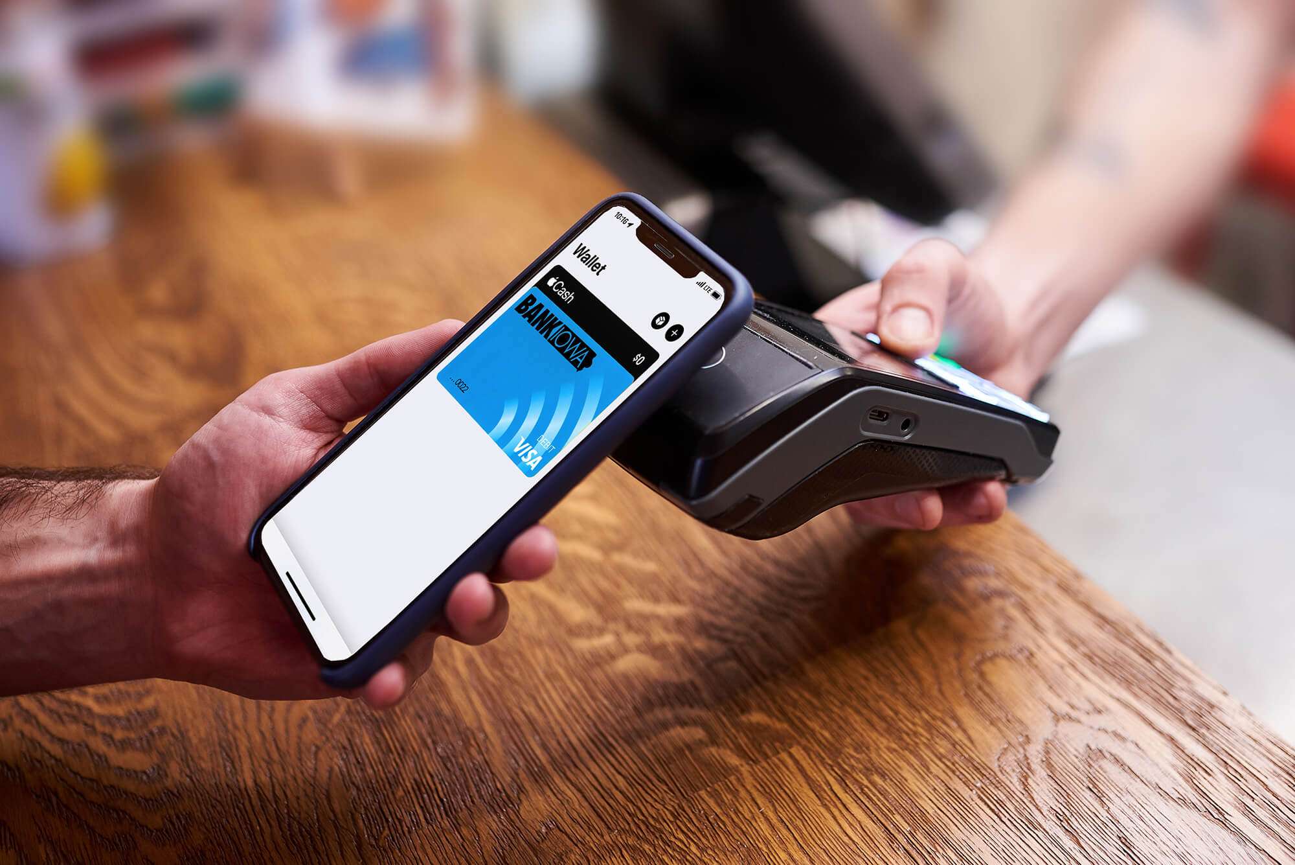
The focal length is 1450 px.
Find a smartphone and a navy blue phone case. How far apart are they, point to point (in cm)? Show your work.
Smartphone: pixel (493, 430), depth ≈ 37.4 cm
Navy blue phone case: pixel (550, 481), depth ≈ 35.9 cm
Difference across the image ≈ 2.0 cm
Depth difference = 37.4 - 35.9 = 1.5 cm
Distance = √(difference across the image² + depth difference²) = √(2.0² + 1.5²) = 2.5 cm
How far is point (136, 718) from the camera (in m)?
0.396
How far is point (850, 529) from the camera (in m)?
0.455
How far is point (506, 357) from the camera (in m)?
0.384
